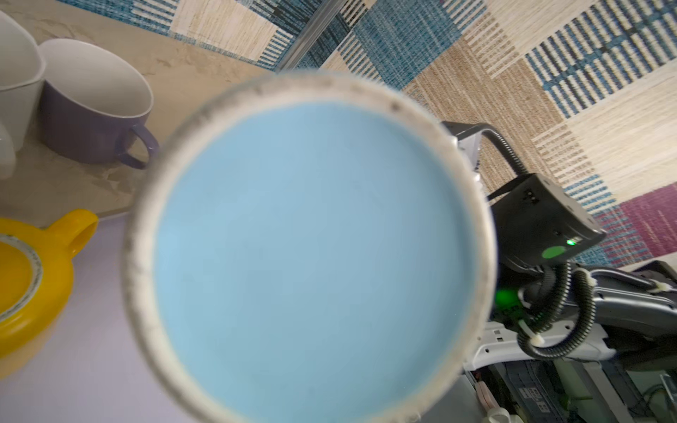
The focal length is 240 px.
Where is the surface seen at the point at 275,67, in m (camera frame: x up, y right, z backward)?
(0.416, -0.160, -0.771)

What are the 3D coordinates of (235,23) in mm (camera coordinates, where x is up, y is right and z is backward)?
(403, -212, -564)

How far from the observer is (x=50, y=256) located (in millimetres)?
146

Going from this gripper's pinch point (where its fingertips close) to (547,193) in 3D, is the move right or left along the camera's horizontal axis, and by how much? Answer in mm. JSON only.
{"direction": "right", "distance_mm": 163}

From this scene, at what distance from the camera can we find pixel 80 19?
34.7 centimetres

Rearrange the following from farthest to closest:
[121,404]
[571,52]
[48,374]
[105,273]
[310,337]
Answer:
1. [571,52]
2. [105,273]
3. [121,404]
4. [48,374]
5. [310,337]

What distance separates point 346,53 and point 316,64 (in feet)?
0.34

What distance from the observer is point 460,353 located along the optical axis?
82 mm

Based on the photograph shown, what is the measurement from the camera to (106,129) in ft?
0.78

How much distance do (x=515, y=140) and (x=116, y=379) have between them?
2.563ft

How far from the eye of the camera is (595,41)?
0.46 meters

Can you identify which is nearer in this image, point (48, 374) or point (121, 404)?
point (48, 374)

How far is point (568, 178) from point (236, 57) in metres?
0.86

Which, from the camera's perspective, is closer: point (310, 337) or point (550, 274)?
point (310, 337)

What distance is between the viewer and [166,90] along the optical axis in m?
0.40

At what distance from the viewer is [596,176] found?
50.9 cm

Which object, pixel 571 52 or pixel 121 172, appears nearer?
pixel 121 172

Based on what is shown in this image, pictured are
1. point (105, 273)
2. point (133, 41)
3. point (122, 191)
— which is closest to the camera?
point (105, 273)

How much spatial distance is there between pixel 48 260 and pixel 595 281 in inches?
17.69

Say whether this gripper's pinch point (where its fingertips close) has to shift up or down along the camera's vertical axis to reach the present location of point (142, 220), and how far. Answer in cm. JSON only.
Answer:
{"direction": "up", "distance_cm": 4.8}

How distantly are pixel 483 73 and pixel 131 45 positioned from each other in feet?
2.35

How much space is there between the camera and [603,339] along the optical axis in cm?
31.1

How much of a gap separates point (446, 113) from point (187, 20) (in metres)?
0.63

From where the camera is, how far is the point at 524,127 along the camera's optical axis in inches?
21.55

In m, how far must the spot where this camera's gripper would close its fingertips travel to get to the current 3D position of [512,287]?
0.22

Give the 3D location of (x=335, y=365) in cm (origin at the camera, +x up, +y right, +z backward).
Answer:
(-4.2, 0.3, -6.6)

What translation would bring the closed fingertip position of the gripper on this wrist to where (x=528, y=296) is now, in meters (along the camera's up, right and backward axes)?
(-0.029, 0.190, -0.125)
